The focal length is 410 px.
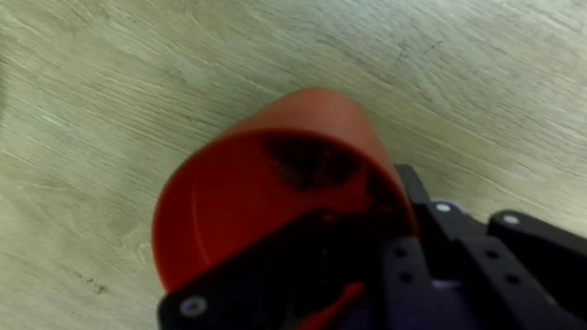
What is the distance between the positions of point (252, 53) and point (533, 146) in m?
0.171

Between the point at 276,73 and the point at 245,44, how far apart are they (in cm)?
2.4

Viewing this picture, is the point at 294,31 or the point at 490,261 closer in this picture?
the point at 490,261

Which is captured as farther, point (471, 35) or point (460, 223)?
point (471, 35)

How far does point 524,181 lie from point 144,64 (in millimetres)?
238

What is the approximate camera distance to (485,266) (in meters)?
0.092

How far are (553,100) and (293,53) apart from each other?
0.146 meters

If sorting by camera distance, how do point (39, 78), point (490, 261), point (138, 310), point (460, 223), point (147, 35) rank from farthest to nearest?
1. point (138, 310)
2. point (39, 78)
3. point (147, 35)
4. point (460, 223)
5. point (490, 261)

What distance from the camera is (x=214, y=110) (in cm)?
25.5

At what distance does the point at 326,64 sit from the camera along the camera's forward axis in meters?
0.235

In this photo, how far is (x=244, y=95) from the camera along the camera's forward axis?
24.8cm

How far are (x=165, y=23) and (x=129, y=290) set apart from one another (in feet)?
0.643

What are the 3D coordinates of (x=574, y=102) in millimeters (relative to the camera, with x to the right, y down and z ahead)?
(154, -34, 221)

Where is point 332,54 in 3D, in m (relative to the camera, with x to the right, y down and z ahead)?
(0.022, -0.063, 0.232)

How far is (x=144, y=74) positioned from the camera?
0.833 feet

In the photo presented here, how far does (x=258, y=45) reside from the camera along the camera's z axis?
0.237m

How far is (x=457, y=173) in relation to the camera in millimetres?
244

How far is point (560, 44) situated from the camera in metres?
0.212

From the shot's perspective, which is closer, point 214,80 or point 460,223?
point 460,223

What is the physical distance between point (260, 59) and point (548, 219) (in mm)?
197

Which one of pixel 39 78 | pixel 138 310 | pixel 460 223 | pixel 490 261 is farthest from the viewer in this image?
pixel 138 310

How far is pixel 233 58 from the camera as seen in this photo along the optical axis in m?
0.242

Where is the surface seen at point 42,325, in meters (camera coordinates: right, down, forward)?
(-0.199, 0.127, 0.339)
